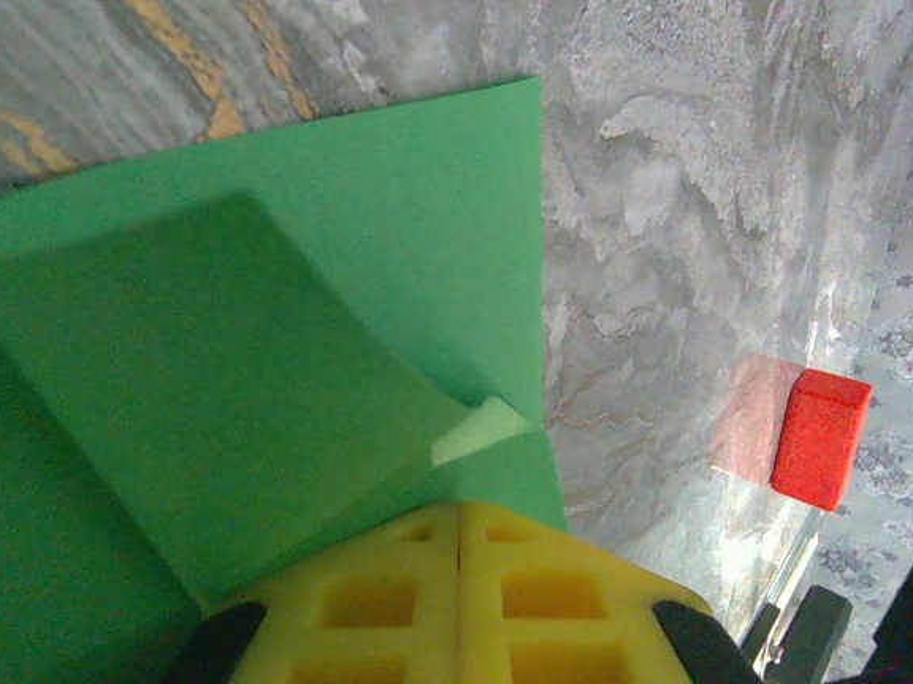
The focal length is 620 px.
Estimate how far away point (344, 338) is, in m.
0.069
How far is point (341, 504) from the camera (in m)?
0.074
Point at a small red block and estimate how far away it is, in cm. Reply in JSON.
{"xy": [826, 407], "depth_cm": 29.2}
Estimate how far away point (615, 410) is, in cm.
13.7
